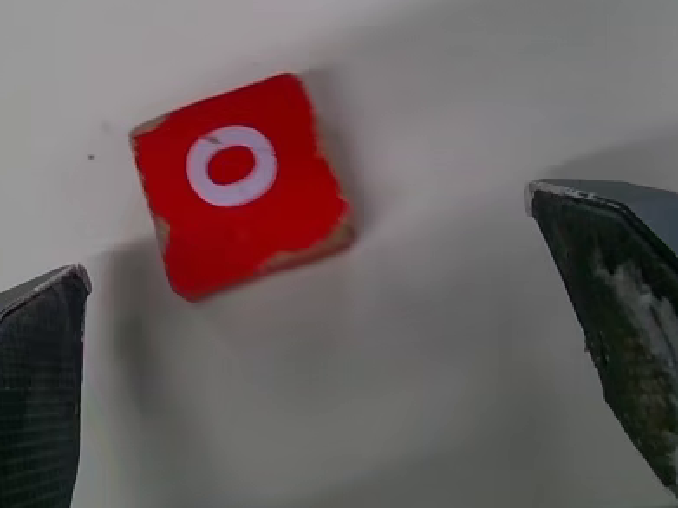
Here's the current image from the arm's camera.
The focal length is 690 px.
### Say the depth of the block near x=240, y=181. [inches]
4.2

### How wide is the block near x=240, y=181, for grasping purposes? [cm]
2.9

